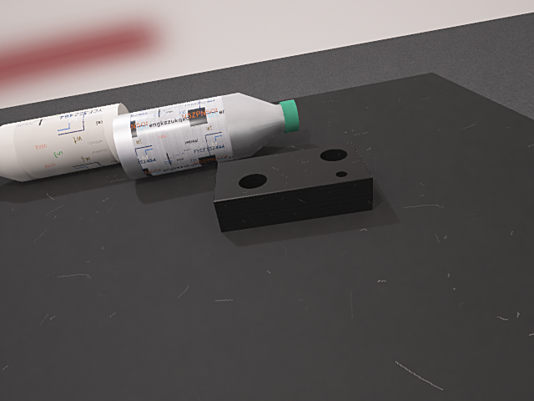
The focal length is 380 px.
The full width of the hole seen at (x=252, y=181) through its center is 0.8 inches.
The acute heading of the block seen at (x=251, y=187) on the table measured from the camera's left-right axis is 3 deg.
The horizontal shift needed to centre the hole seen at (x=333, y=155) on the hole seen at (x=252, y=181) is 2.7 inches.
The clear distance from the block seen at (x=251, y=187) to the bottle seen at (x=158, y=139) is 1.3 inches.
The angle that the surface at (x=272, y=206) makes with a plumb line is 0 deg.
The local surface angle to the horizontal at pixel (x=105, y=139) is 76 deg.
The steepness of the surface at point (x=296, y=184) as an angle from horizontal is 1 deg.
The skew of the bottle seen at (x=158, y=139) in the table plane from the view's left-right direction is 9 deg.
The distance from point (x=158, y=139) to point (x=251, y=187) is 4.0 inches.
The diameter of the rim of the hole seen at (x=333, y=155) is 0.8 inches.
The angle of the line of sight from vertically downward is 58 deg.
